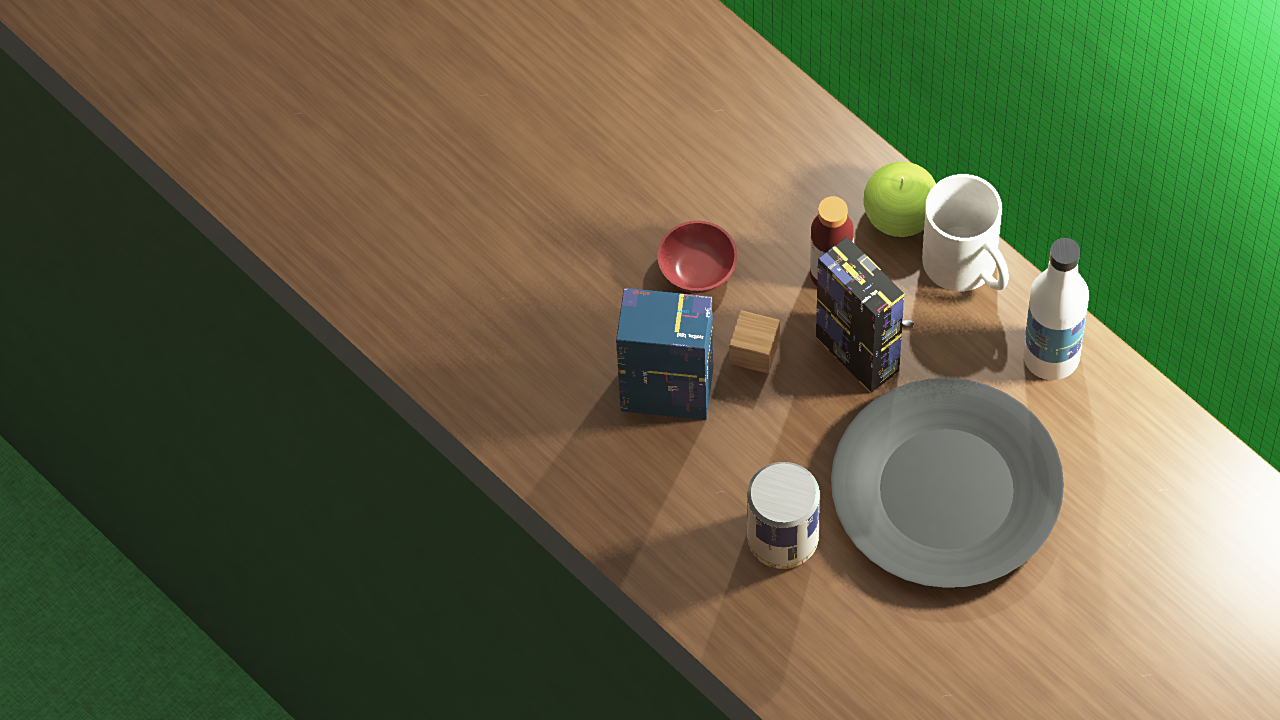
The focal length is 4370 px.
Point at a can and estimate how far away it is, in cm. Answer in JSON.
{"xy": [783, 515], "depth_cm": 442.6}
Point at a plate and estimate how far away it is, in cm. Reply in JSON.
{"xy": [947, 482], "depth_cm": 455.5}
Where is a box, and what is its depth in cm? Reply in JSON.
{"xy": [665, 353], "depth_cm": 447.2}
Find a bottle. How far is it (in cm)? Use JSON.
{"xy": [1056, 315], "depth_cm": 448.5}
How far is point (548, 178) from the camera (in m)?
4.74
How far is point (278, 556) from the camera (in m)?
4.80
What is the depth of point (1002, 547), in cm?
451.2
